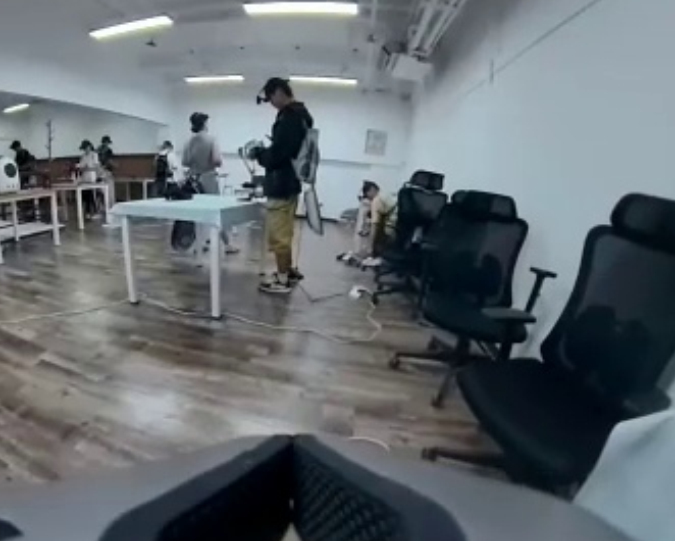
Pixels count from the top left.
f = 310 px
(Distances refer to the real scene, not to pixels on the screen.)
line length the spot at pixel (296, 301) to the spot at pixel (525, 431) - 2.01 meters
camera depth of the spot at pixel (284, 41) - 4.65 meters
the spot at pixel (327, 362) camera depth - 1.73 meters
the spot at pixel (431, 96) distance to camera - 4.67 meters
